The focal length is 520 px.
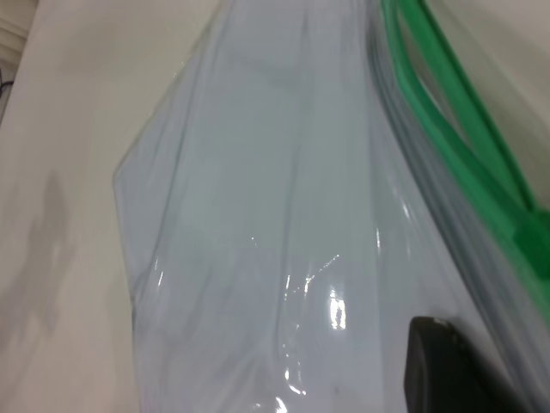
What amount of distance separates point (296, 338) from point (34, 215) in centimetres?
38.4

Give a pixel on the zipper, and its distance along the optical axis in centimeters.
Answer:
[447, 95], 18.2 centimeters

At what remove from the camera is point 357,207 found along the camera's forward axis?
204 mm

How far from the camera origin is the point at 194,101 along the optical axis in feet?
1.03

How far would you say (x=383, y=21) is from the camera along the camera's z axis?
209 millimetres

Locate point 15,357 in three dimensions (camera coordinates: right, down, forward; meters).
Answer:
(-0.225, 0.129, 0.465)

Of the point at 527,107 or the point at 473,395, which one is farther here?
the point at 527,107

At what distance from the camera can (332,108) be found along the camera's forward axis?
22.1cm

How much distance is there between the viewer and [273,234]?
232 mm

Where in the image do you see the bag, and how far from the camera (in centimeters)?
[276, 215], 23.3 centimeters

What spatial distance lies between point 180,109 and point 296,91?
4.27 inches

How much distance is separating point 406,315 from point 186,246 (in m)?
0.14

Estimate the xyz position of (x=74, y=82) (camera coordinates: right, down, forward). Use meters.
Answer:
(-0.188, -0.123, 0.505)

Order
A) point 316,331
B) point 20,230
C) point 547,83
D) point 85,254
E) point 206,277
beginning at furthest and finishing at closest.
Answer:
point 20,230
point 85,254
point 206,277
point 316,331
point 547,83

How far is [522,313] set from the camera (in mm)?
148

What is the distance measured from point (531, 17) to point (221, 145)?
0.16 metres

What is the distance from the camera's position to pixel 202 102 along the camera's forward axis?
0.31 meters

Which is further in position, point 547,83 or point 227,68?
point 227,68

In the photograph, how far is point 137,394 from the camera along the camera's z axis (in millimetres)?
295
